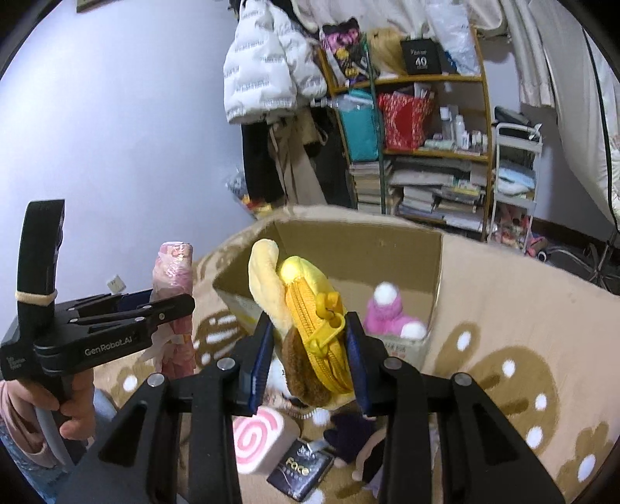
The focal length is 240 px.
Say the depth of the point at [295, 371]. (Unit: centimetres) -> 10.0 cm
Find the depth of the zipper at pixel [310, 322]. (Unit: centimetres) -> 10.4 cm
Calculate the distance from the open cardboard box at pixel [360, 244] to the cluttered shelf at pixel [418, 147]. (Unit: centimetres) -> 82.2 cm
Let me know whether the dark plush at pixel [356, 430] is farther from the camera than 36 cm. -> no
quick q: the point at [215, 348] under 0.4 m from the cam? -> yes
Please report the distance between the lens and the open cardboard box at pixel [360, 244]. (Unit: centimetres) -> 31.2 cm
